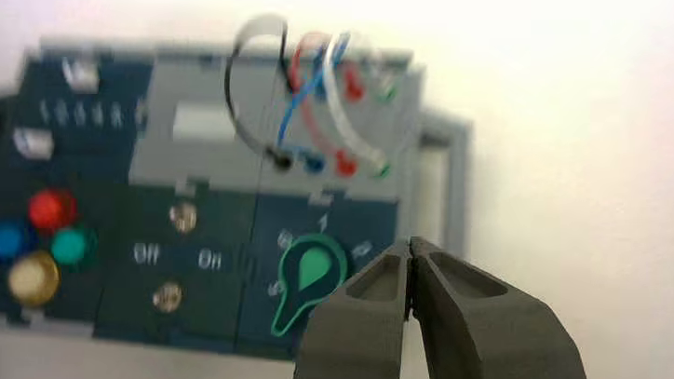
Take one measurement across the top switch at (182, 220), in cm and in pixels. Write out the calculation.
Actual span ~ 2.2 cm
Edges: (182, 201), (182, 233)
Span in the image = 233 - 201 = 32 px
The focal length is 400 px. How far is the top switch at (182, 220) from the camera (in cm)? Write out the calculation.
Distance = focal length * actual span / span in the image = 400 * 2.2 / 32 = 27.5 cm
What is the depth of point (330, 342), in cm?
7.2
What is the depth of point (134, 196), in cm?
28.3
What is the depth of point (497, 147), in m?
0.307
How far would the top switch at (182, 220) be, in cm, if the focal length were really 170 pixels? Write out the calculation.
Distance = focal length * actual span / span in the image = 170 * 2.2 / 32 = 11.7 cm
